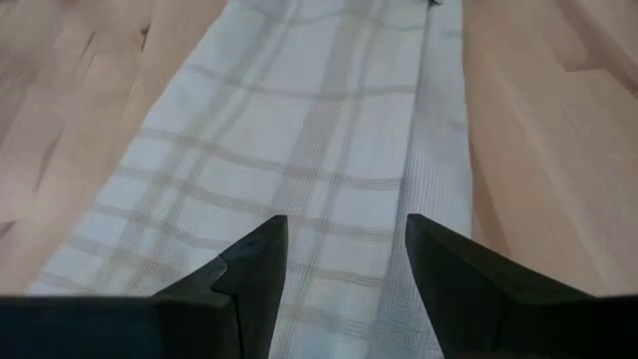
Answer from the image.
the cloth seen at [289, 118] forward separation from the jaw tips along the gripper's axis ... 11 centimetres
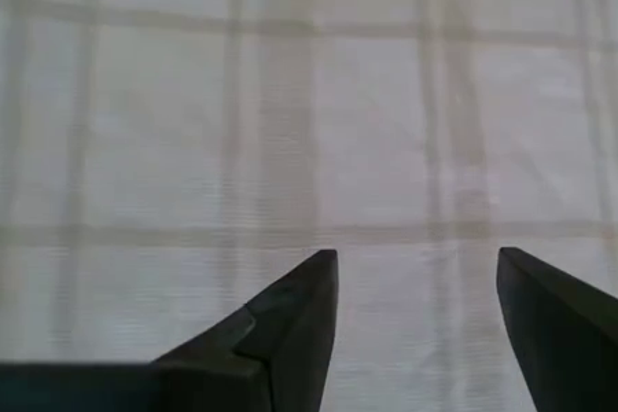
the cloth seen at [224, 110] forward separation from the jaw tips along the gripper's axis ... 6 centimetres
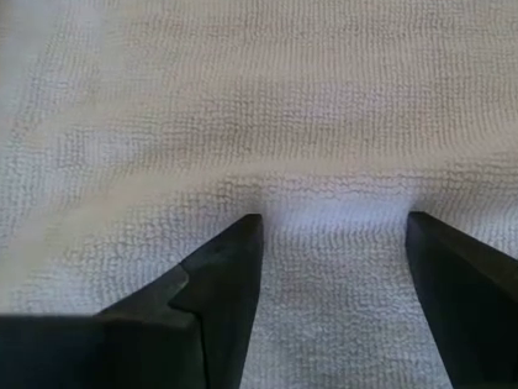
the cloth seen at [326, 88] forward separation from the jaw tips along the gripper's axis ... 2 centimetres
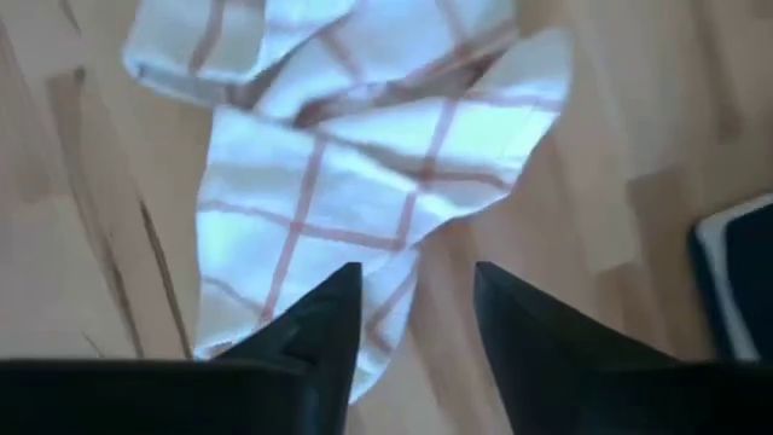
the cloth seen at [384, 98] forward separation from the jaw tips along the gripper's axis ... 17 centimetres
